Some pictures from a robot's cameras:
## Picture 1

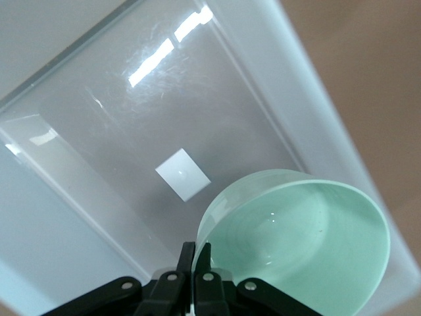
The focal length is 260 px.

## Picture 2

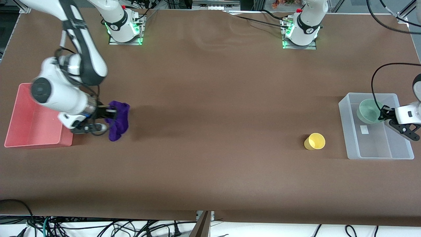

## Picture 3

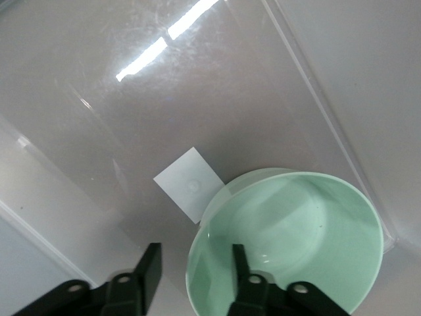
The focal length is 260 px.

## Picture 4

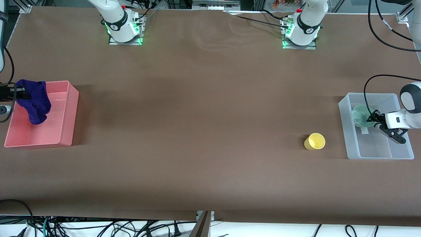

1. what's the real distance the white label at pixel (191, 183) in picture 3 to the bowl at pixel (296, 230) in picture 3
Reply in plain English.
9.1 cm
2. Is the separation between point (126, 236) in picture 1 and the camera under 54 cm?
yes
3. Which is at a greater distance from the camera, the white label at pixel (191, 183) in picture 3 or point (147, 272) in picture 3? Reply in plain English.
The white label at pixel (191, 183) in picture 3 is the more distant one.
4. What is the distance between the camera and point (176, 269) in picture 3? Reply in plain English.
About 19.2 cm.
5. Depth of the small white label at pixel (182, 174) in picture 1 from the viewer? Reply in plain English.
Approximately 25.8 cm.
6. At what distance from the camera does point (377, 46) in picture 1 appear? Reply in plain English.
About 24.2 cm.
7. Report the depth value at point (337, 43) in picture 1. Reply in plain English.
It's roughly 23.8 cm from the lens.
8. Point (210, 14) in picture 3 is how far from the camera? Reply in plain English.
14.9 cm.
